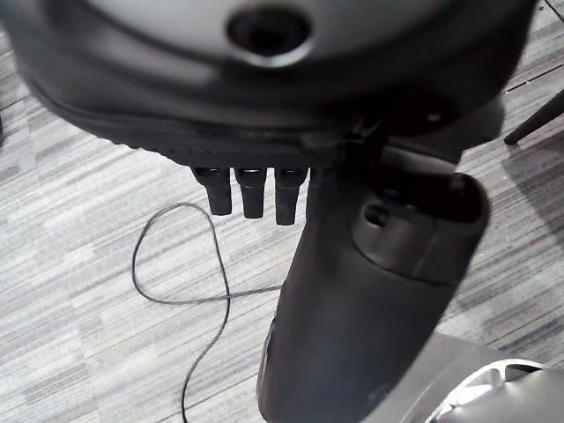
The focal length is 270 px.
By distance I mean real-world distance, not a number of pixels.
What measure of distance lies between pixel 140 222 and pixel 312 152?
2.435 feet

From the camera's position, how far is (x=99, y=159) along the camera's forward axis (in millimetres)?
766

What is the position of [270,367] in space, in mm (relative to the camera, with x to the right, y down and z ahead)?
(-5, 54, 99)

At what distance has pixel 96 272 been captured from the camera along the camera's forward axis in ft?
2.208

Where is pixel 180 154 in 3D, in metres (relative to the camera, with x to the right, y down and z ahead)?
(-0.031, -0.021, 0.080)

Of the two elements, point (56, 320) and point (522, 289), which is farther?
point (56, 320)

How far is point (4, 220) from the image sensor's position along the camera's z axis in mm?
734

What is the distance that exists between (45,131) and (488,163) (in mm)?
1252

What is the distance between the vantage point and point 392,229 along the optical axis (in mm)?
55

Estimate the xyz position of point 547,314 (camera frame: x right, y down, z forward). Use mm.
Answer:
(559, 193, 548)

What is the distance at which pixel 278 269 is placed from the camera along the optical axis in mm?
641

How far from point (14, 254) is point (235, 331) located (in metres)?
0.647

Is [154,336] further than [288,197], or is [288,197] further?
[154,336]

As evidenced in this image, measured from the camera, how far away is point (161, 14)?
0.125 ft

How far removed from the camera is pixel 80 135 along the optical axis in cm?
79.6

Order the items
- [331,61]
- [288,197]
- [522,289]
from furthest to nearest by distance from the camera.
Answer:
[522,289] > [288,197] > [331,61]

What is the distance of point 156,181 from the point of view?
73.3cm

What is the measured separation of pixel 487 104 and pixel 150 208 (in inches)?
30.43

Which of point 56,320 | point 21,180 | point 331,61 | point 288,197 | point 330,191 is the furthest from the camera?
point 21,180

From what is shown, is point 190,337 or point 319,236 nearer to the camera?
point 319,236

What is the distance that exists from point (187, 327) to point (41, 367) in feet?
1.194

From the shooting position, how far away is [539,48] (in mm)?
689

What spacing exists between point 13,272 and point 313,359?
0.951 metres
